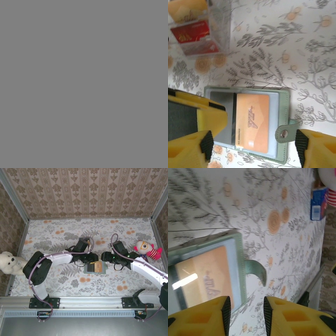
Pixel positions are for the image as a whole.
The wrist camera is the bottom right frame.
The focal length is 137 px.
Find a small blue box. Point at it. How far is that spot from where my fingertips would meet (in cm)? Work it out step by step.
Where the fingertips would meet: pixel (247, 302), depth ≈ 9.4 cm
Small blue box: pixel (317, 203), depth ≈ 32.5 cm
Ahead = object depth - fingertip depth = 32.5 - 9.4 = 23.1 cm
Right of the fingertips ≈ 17.2 cm
Down from the fingertips ≈ -15.2 cm
Total distance = √(ahead² + right² + down²) = √(23.1² + 17.2² + (-15.2)²) = 32.6 cm
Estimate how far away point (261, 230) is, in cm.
20.4
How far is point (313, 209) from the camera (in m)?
0.336
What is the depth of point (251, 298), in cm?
21.8
